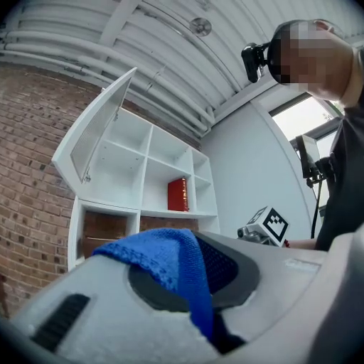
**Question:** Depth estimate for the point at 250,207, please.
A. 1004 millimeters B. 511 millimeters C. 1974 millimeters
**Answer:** A. 1004 millimeters

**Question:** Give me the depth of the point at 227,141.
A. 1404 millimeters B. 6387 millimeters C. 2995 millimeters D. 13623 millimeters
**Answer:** A. 1404 millimeters

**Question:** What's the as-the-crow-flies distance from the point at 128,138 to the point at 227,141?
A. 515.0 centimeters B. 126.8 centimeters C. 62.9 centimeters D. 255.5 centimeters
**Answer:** B. 126.8 centimeters

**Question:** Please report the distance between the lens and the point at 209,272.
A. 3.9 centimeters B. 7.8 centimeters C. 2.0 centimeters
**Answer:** B. 7.8 centimeters

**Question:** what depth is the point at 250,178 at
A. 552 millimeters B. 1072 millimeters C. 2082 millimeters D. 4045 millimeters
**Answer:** B. 1072 millimeters

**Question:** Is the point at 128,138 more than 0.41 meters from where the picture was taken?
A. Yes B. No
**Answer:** A. Yes

